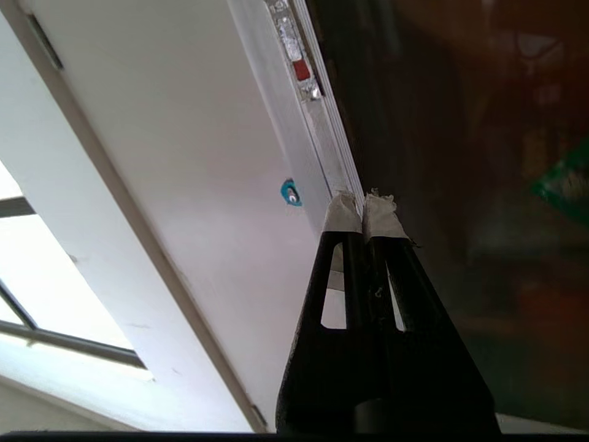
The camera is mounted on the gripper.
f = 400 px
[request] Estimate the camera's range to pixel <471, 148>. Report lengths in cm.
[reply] 33.0 cm
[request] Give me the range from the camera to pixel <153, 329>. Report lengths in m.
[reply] 1.140 m
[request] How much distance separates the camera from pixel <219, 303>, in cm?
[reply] 95.9 cm
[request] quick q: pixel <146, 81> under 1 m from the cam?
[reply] yep
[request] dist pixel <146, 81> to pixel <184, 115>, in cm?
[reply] 8.6 cm
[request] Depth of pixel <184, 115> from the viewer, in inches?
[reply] 27.9 in
